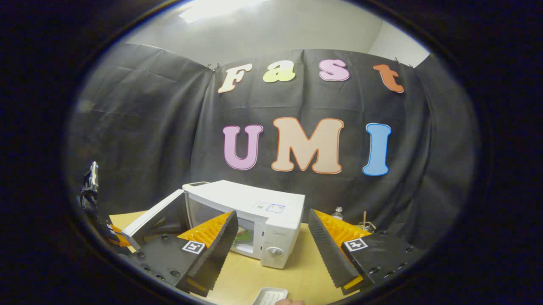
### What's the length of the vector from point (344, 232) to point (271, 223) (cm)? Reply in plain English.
Somewhere around 22.4 centimeters.

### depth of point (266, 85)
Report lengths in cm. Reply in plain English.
It's about 77.6 centimeters away.

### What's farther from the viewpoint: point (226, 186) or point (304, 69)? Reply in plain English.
Point (304, 69), by depth.

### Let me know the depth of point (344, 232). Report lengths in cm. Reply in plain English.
About 8.5 centimeters.

